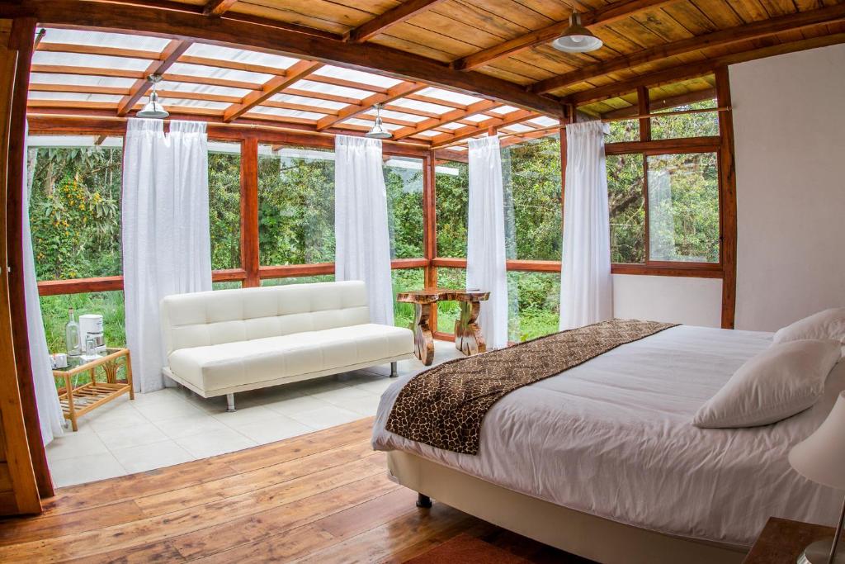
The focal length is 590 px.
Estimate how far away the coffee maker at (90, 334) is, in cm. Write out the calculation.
Endpoints: (90, 313), (93, 354)
Real size: about 30.7 cm
Size in the image = sqrt((93 - 90)^2 + (354 - 313)^2) = 41 px
Distance = focal length * real size / size in the image = 590 * 30.7 / 41 = 441.8 cm
